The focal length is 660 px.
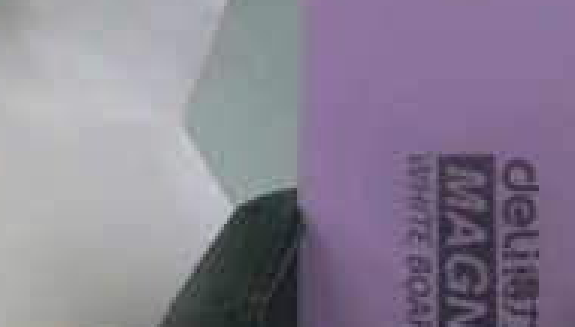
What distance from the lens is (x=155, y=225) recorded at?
25.9 centimetres

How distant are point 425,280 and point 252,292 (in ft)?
0.080

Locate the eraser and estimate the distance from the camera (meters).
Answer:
[467, 234], 0.085 meters

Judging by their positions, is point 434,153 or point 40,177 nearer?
point 434,153

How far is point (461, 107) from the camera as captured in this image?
0.287 ft

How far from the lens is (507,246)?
83 millimetres

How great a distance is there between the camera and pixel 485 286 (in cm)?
8.3

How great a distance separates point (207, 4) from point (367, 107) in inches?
11.73

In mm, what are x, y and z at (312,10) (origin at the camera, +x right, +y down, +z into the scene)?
(4, -22, 95)

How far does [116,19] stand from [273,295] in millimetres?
306

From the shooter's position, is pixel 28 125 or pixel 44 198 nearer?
pixel 44 198

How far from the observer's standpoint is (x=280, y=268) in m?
0.082

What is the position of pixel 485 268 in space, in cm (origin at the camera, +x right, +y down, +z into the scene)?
(2.6, 1.4, 8.4)

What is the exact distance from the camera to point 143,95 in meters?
0.316

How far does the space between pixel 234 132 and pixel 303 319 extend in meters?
0.181

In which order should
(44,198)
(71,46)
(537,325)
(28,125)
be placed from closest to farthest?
(537,325)
(44,198)
(28,125)
(71,46)

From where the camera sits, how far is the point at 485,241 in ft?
0.276

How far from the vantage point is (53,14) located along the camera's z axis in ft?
1.184
